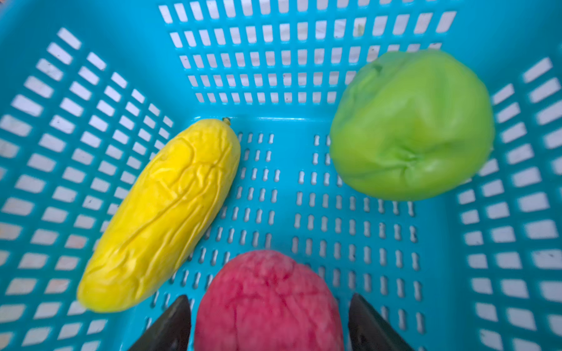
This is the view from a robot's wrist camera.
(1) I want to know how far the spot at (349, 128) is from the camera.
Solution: 10.4 centimeters
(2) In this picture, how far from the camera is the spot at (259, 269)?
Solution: 8.5 centimeters
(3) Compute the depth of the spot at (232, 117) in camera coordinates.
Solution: 18.4 centimeters
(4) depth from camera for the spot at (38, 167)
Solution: 9.6 centimeters
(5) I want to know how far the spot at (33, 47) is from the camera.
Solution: 9.6 centimeters
